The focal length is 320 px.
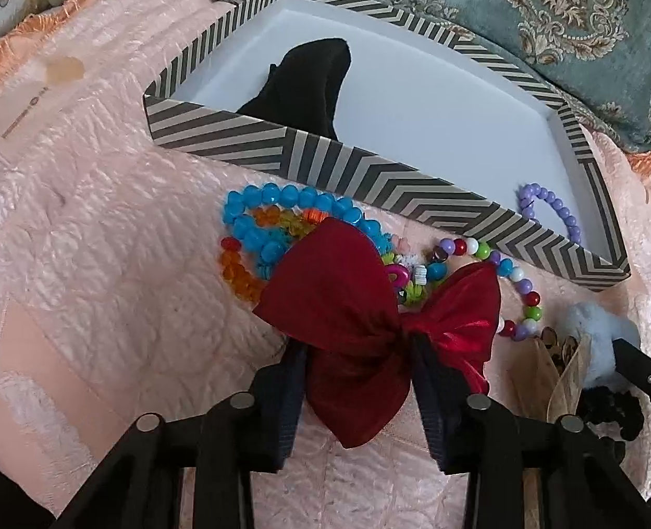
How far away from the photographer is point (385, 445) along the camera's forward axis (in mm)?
113

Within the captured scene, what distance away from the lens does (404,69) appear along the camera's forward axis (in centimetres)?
23.8

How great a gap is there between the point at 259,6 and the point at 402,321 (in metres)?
0.268

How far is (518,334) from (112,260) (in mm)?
204

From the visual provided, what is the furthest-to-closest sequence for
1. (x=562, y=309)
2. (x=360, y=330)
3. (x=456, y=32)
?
(x=456, y=32), (x=562, y=309), (x=360, y=330)

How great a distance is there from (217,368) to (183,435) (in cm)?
4.5

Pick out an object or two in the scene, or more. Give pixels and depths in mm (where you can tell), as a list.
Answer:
- teal patterned blanket [519, 3]
- dark red bow [362, 316]: 106 mm
- purple bead bracelet [552, 209]
- black scrunchie [607, 409]: 116 mm
- fluffy light blue scrunchie [597, 337]: 124 mm
- gold leopard-print bow [555, 368]: 114 mm

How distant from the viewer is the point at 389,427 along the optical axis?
0.117 meters

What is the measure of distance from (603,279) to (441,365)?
181mm

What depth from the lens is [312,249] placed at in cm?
10.9

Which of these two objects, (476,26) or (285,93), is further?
(476,26)

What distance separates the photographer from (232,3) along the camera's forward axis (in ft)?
0.817

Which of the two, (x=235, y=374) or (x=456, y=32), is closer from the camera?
(x=235, y=374)

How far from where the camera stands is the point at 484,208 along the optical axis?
0.467ft

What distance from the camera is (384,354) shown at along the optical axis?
10.7 centimetres

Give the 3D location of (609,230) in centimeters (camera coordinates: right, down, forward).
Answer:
(22.7, -2.8, 18.3)

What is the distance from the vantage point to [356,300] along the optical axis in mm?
106

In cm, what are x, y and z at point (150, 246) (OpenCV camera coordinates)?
(-7.8, -0.8, 12.8)
